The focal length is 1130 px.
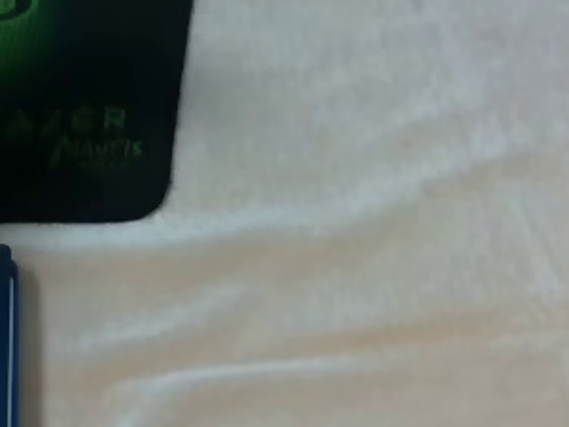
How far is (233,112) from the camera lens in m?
0.533

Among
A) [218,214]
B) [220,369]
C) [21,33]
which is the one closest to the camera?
[220,369]

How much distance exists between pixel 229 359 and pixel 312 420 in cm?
4.1

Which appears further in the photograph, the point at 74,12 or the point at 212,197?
the point at 74,12

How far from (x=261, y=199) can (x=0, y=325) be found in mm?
127

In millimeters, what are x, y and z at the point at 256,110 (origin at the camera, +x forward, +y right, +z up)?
(533, -13, 48)

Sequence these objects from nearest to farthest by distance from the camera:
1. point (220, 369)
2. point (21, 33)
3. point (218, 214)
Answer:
point (220, 369), point (218, 214), point (21, 33)

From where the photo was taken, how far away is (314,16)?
22.83 inches

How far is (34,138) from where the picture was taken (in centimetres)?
52.3

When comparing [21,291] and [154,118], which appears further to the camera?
[154,118]

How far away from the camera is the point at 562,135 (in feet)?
1.682

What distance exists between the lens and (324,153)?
1.678ft

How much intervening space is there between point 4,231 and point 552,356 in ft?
0.757

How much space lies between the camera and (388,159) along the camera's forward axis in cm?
50.7

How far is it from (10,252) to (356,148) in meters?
0.161

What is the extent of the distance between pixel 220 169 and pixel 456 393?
15.1 centimetres

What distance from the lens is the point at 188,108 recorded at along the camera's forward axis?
536 millimetres

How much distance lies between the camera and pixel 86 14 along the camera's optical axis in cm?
58.7

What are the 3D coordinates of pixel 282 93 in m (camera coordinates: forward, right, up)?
(0.541, -0.001, 0.057)

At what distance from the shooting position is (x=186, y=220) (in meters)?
0.487

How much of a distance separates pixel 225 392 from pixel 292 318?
0.042m

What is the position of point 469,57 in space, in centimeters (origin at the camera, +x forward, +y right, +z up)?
(55.1, 8.8, 7.4)
